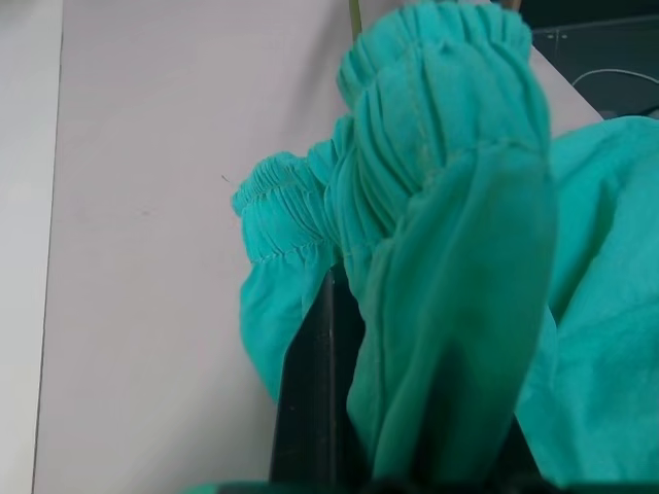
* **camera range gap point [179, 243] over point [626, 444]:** 4 in
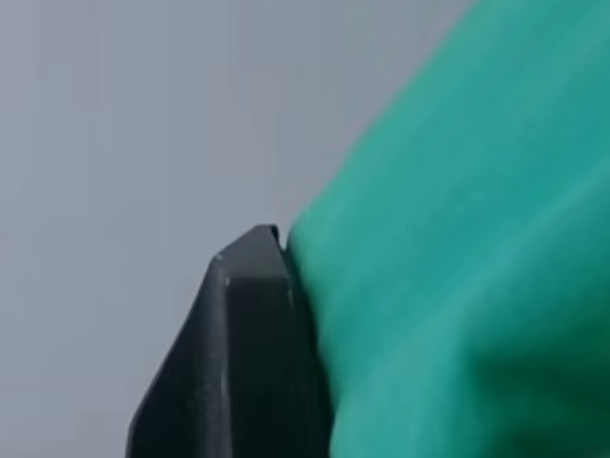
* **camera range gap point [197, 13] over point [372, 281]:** 15 in
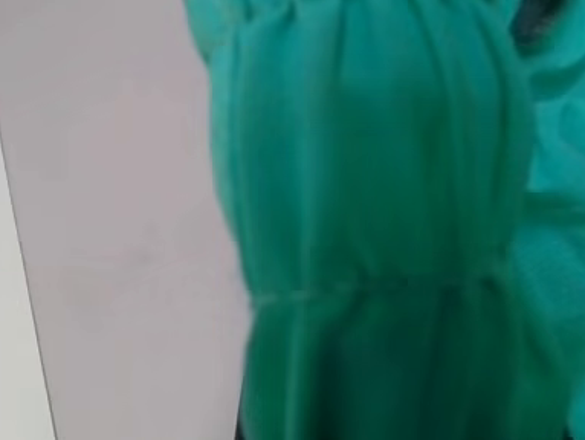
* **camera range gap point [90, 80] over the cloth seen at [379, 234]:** 12 in
